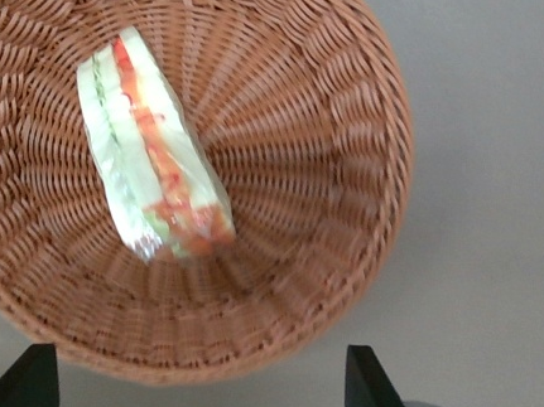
Looking at the image, how far left or right of the fingertips is the basket at pixel (x=273, y=53)?
1. right by 3.3 cm
2. left by 3.3 cm
1
Given the gripper's current pointing direction, how far ahead of the fingertips is the basket at pixel (x=273, y=53)?
1. 17.6 cm
2. 38.0 cm
3. 8.2 cm
1
by how far is the basket at pixel (x=273, y=53) above or below the gripper axis in the wrist cam image
1. down by 11.7 cm
2. up by 11.7 cm
2
